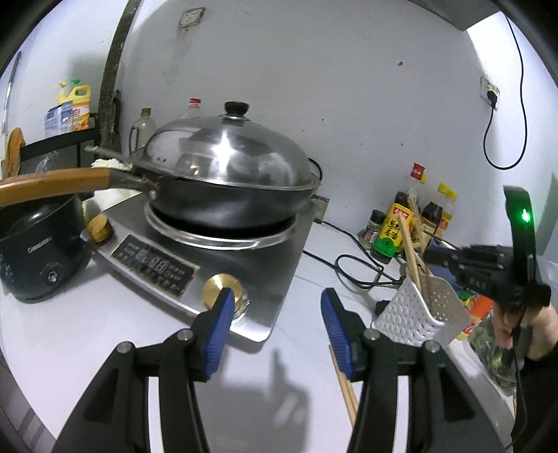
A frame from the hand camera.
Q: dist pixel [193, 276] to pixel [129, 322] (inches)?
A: It comes to 4.9 in.
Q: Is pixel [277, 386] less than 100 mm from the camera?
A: no
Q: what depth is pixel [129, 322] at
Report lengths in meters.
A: It's roughly 0.220 m from the lens.
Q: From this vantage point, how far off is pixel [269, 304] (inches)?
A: The camera is 8.7 in from pixel [269, 304].
